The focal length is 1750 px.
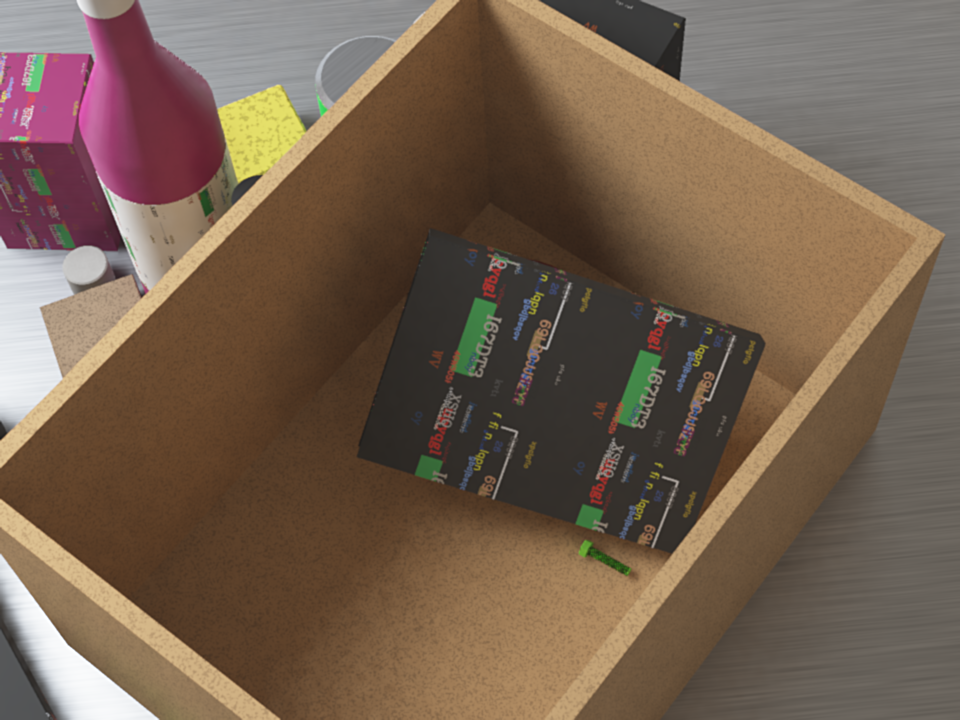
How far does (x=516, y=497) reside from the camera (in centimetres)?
100.3

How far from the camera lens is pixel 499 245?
1139mm

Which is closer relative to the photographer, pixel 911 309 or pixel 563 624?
pixel 911 309

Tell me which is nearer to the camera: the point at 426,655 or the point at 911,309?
the point at 911,309

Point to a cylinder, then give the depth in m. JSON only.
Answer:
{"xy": [87, 269], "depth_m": 1.118}

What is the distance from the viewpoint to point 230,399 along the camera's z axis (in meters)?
0.998

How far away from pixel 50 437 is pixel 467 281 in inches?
9.64

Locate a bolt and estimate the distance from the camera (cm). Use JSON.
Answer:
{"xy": [603, 558], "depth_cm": 102.5}

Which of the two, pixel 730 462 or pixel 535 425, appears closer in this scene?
pixel 535 425

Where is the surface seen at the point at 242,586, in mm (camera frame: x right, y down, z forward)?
(-140, 134, 1032)

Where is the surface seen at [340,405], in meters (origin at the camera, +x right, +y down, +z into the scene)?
(-0.087, 0.028, 1.087)

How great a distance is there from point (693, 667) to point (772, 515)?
11.9cm

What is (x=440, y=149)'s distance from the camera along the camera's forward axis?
1.046 metres

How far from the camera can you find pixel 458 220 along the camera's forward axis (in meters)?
1.128

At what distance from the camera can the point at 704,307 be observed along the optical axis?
1072 mm

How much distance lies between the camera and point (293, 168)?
91.0 centimetres

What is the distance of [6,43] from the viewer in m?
1.240

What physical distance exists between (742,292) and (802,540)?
0.151m

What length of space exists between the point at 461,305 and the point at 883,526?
289 mm
